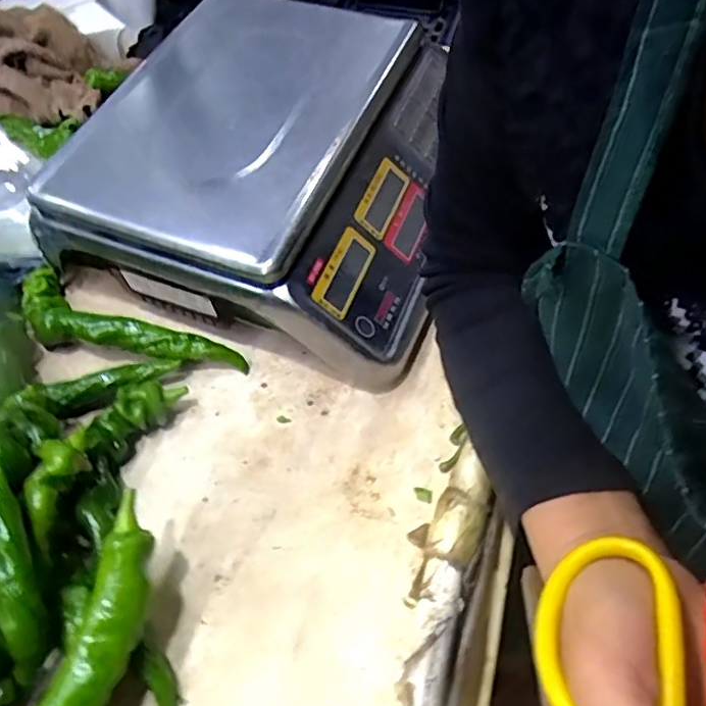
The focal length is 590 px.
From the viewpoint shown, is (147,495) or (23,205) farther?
(23,205)

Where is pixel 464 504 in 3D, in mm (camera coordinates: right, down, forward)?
(75, 102, 409)

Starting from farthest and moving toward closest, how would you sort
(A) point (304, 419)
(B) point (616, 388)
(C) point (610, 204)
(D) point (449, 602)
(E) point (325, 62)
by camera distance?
(E) point (325, 62) → (A) point (304, 419) → (D) point (449, 602) → (B) point (616, 388) → (C) point (610, 204)

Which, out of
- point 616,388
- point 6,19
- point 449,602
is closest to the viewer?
point 616,388

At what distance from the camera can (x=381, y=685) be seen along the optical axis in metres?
0.382

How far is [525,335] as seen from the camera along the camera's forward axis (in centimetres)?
33.3

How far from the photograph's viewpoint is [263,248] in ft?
1.336

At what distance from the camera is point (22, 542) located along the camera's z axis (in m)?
0.349

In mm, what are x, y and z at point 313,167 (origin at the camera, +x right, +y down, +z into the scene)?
(-31, -143, 447)

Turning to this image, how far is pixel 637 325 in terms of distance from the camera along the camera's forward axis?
0.771ft

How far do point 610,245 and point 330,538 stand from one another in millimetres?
298

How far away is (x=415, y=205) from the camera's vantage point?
0.509 meters

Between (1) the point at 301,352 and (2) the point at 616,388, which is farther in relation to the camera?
(1) the point at 301,352

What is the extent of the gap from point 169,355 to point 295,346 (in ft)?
0.344

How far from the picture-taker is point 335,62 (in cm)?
53.2

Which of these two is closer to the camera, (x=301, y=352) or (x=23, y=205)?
(x=301, y=352)

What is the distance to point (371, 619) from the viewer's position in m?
0.402

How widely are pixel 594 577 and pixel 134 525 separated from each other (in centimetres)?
26.3

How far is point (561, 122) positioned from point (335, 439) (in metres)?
0.305

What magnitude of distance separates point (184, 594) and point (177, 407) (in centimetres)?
14.0

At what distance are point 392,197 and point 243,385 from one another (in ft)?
0.665

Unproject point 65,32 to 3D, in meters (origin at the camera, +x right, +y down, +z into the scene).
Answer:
(-0.330, -0.369, 0.641)

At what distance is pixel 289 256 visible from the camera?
1.348ft
